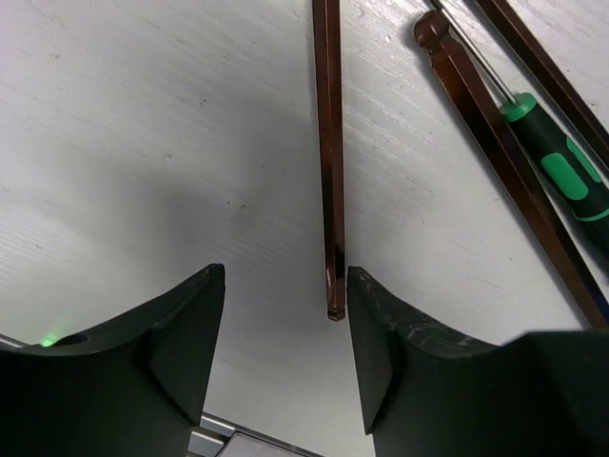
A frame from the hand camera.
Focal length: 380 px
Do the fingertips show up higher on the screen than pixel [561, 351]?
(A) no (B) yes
(B) yes
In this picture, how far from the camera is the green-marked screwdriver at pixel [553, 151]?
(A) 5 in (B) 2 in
(A) 5 in
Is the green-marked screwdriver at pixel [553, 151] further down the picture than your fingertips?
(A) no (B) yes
(A) no
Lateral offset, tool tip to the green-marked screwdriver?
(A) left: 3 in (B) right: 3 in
(B) right: 3 in
